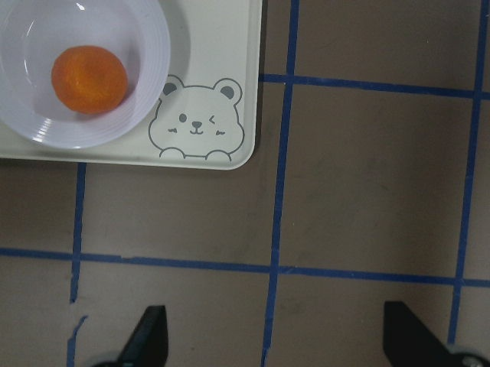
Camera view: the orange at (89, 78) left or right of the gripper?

left

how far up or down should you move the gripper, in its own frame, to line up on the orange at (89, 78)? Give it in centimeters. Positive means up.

14.6

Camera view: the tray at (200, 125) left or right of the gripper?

left

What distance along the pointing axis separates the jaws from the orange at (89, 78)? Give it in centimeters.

24.3

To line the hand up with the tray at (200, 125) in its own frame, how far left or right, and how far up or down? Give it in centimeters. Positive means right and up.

[-6.9, 9.7]

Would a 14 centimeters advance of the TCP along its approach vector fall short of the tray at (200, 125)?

yep

